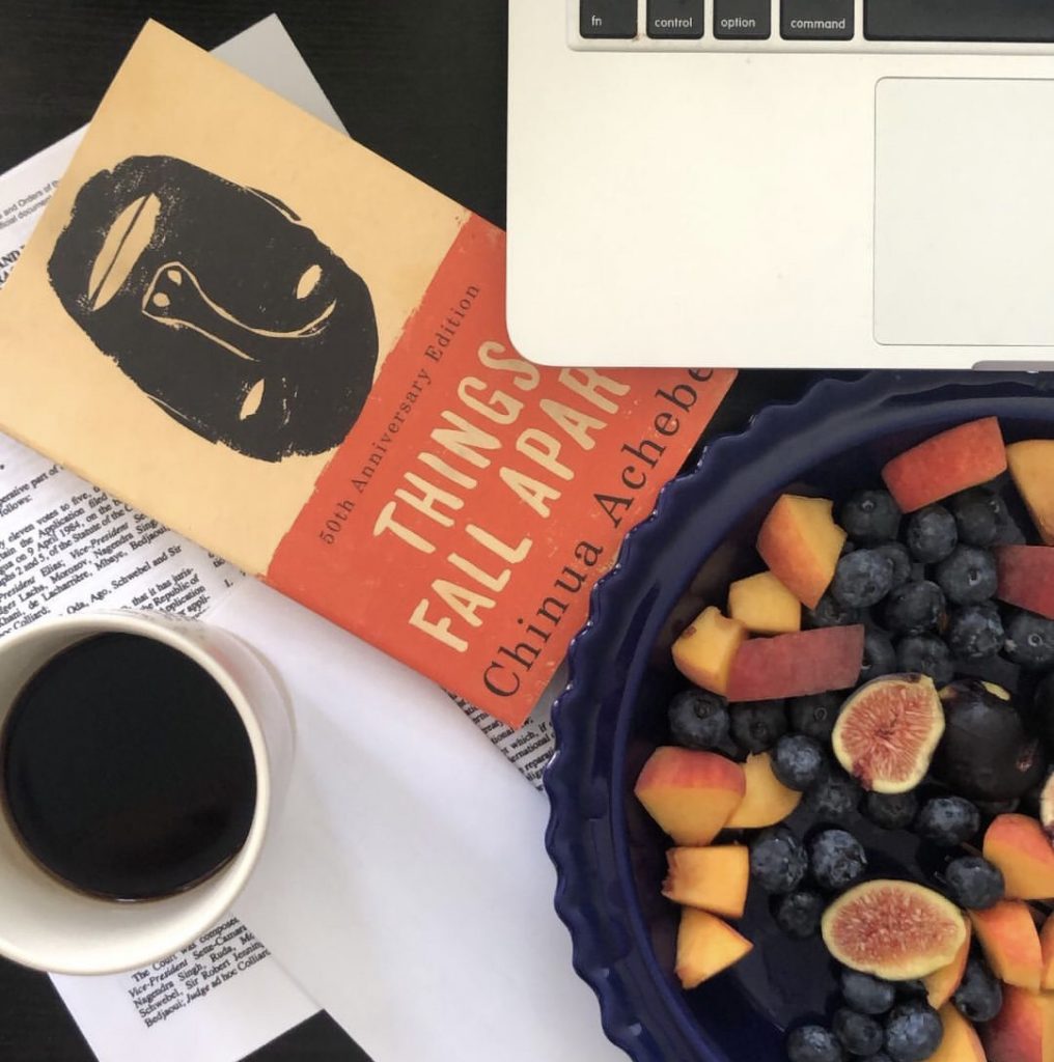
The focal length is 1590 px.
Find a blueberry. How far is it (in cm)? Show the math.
Position in the image: (778, 860)
Opposite edges: (773, 828), (783, 892)
Apparent size = √((783 - 773)² + (892 - 828)²) = 65 px
Actual size ≈ 1.9 cm
Depth = focal length · actual size / apparent size = 1590 · 1.9 / 65 = 46.5 cm
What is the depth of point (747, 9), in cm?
42.2
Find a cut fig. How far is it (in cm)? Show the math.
Position in the image: (893, 929)
Opposite edges: (823, 925), (965, 934)
Apparent size = √((965 - 823)² + (934 - 925)²) = 142 px
Actual size ≈ 4.0 cm
Depth = focal length · actual size / apparent size = 1590 · 4.0 / 142 = 44.8 cm
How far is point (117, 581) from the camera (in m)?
0.477
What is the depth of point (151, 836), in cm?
45.6
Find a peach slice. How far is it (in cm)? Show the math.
Position in the image: (797, 664)
Opposite edges: (728, 679), (863, 649)
Apparent size = √((863 - 728)² + (679 - 649)²) = 138 px
Actual size ≈ 3.9 cm
Depth = focal length · actual size / apparent size = 1590 · 3.9 / 138 = 44.9 cm
